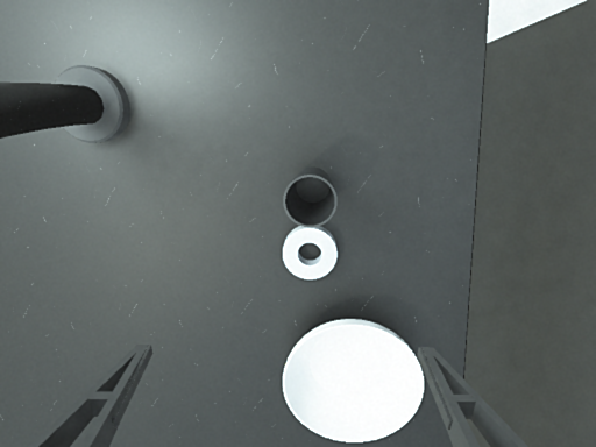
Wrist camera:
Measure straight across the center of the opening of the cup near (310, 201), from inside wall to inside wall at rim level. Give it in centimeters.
5.2cm
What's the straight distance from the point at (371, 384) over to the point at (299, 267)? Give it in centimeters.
21.5cm
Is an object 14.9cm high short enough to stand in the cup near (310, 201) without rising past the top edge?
No
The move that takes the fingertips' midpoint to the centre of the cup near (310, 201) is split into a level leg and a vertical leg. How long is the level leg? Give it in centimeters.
0.6cm
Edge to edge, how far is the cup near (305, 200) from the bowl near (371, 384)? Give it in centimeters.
14.4cm
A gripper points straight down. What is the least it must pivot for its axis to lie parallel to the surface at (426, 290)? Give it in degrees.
90 deg
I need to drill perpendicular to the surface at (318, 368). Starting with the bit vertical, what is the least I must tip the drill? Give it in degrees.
0 deg
